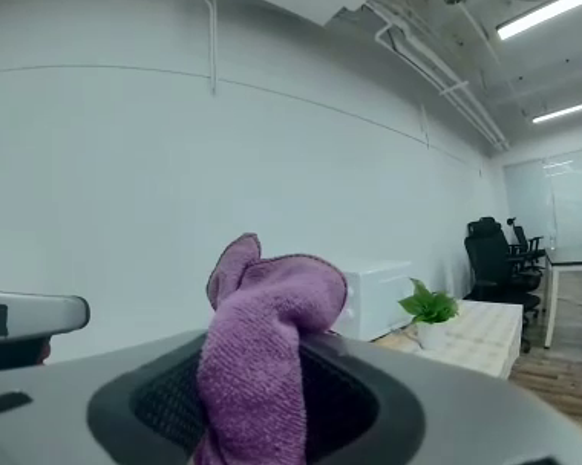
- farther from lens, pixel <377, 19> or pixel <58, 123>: pixel <377, 19>
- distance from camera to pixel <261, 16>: 143cm
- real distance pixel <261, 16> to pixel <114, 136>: 155cm
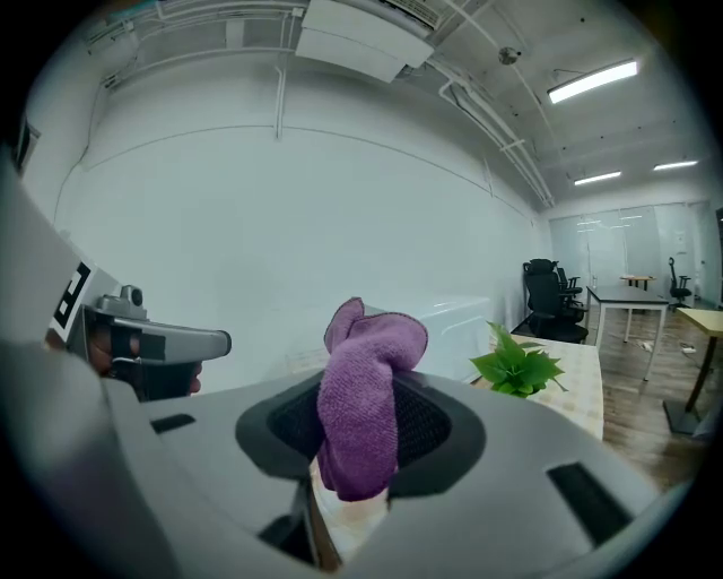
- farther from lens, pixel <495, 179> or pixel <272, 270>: pixel <495, 179>
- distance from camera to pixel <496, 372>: 27cm
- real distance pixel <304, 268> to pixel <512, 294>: 295cm
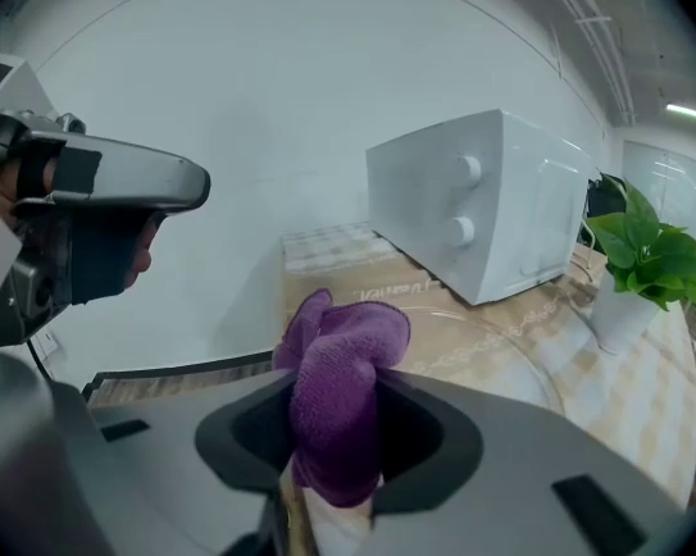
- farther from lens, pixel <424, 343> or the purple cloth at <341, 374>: pixel <424, 343>
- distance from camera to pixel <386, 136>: 73cm
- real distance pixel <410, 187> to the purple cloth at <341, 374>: 35cm
